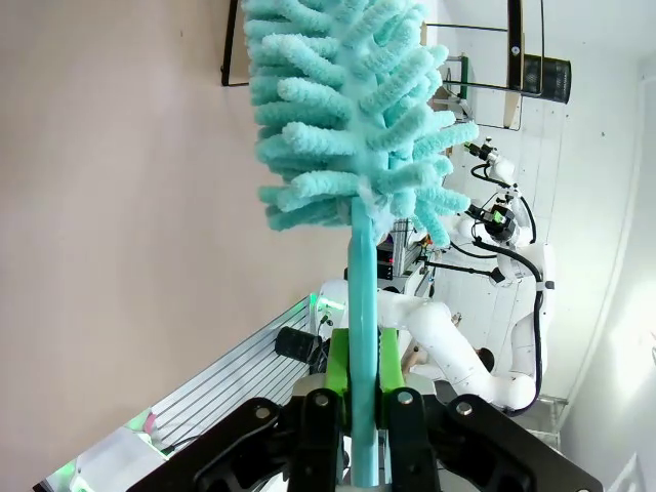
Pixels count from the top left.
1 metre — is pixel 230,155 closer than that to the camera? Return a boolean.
True
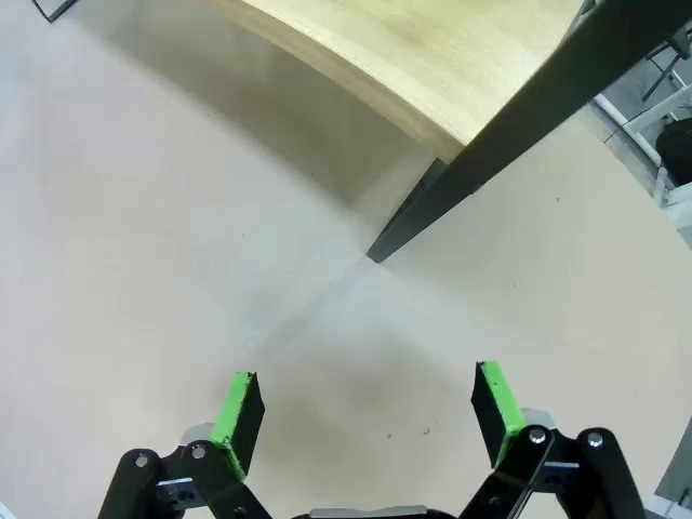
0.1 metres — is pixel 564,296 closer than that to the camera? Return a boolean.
False
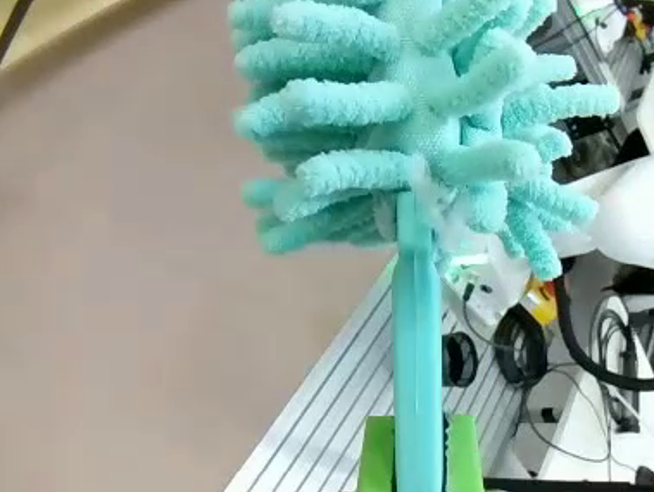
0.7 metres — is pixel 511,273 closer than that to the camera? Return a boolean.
False
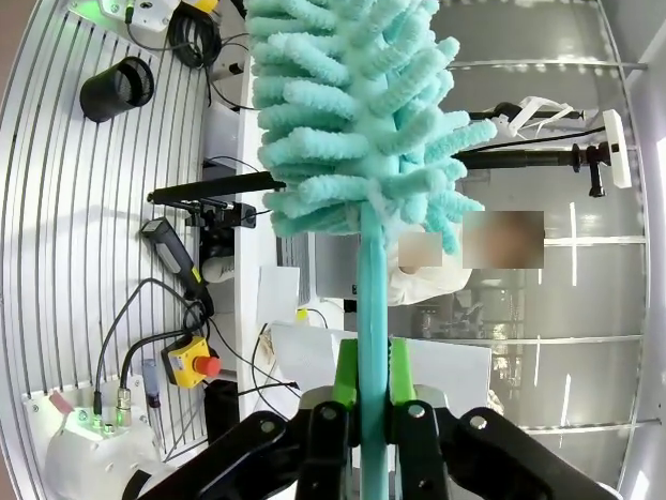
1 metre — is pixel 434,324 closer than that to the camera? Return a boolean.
False
